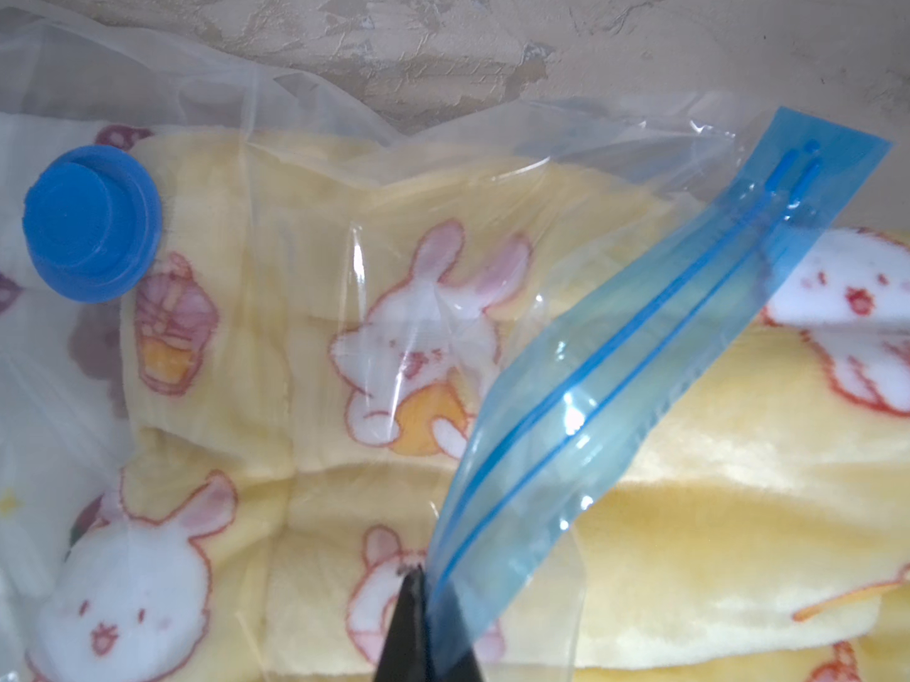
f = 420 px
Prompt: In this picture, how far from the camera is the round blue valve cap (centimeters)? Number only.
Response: 17

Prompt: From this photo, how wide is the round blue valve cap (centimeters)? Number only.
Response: 6

